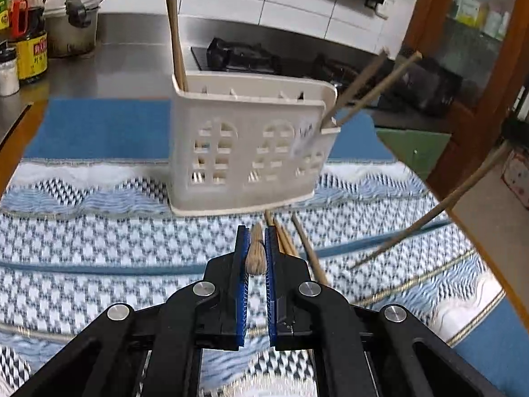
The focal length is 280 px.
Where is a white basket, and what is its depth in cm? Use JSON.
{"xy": [246, 150], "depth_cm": 27.3}
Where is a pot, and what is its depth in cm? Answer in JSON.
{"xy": [70, 17], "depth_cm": 56.2}
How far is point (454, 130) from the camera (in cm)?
106.6
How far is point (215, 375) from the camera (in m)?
0.172
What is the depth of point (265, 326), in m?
0.218
